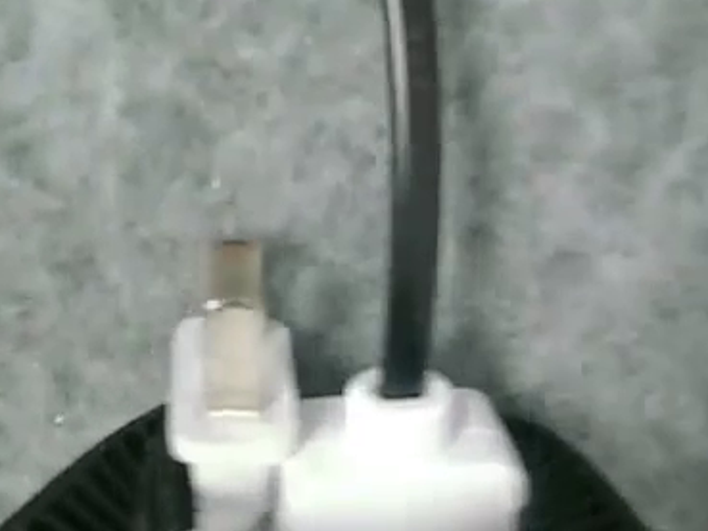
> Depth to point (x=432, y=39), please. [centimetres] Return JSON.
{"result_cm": 8.7}
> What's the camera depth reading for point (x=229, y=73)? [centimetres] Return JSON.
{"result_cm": 10.0}
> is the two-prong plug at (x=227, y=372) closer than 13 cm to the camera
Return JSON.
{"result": true}
